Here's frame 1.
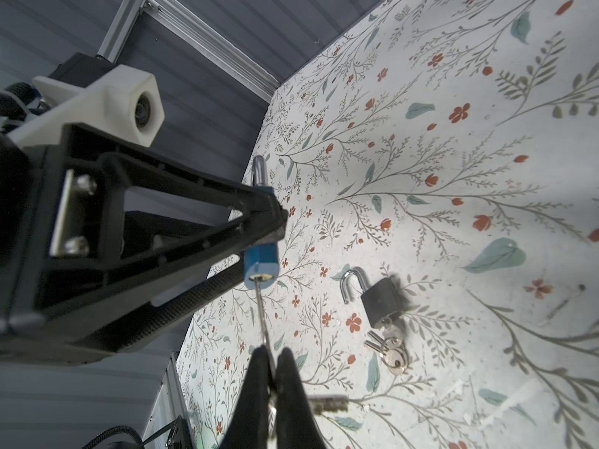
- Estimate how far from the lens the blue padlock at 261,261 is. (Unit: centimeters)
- 9.9 cm
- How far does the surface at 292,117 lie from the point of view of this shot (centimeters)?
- 52.6 cm
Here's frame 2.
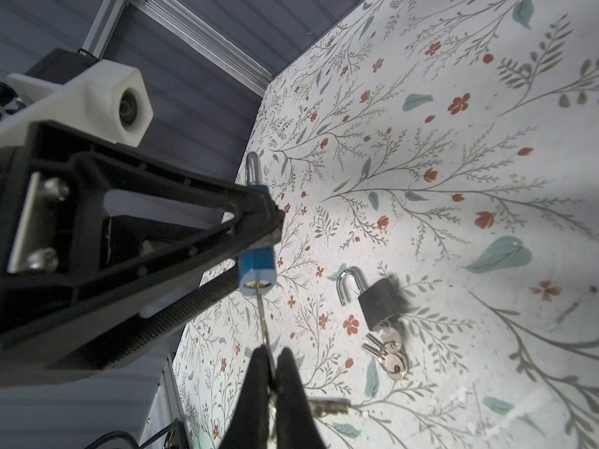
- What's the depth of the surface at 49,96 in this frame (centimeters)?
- 9.9 cm
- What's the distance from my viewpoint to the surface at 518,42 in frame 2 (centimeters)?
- 20.4 cm
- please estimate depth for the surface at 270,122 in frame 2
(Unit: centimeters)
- 55.8 cm
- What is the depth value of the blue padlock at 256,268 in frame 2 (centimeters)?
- 9.0 cm
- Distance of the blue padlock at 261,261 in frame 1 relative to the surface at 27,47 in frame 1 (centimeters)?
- 70.5 cm
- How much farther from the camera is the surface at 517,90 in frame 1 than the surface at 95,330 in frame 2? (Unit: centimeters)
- 14.3 cm
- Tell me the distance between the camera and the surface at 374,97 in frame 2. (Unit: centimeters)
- 31.3 cm
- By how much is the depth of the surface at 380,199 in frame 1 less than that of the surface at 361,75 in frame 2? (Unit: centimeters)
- 7.3 cm
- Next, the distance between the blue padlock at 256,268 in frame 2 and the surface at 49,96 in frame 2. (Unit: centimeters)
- 11.6 cm
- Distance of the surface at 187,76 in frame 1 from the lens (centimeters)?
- 60.7 cm
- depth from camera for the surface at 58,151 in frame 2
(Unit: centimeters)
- 7.2 cm
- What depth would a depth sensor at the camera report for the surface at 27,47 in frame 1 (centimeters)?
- 43.4 cm
